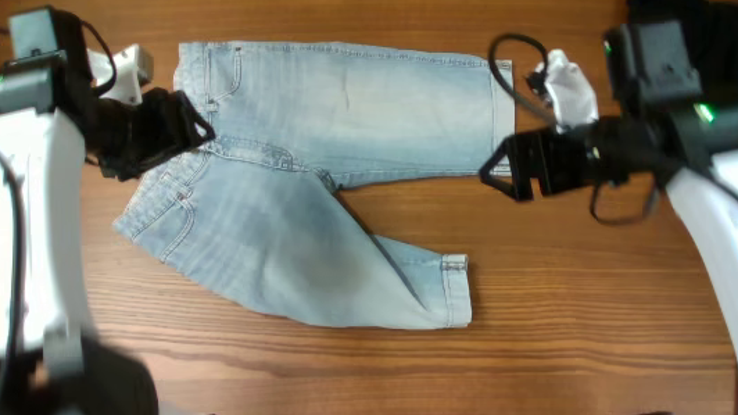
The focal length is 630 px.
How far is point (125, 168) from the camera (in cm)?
67.8
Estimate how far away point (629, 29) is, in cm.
53.1
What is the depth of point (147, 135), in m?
0.657
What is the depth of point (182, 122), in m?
0.679
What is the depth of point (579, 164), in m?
0.599
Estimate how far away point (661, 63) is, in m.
0.515
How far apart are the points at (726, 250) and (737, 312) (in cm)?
4.4
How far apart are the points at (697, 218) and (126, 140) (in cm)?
52.4
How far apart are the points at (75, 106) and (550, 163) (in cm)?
42.2
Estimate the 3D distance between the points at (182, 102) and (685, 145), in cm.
50.4
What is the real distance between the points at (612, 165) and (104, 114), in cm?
47.7
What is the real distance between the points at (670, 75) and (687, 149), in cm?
9.6
